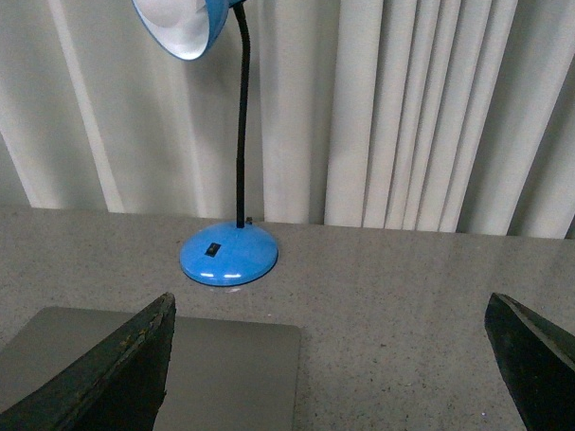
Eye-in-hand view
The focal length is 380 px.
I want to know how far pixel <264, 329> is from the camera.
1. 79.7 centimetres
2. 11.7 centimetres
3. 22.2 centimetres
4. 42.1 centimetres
4
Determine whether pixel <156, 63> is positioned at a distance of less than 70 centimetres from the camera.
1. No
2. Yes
2
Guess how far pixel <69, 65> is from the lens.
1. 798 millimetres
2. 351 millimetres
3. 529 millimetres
3
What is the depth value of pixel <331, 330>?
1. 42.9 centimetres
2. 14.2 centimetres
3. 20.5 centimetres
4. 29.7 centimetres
1
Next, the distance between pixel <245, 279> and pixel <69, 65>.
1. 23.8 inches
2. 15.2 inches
2
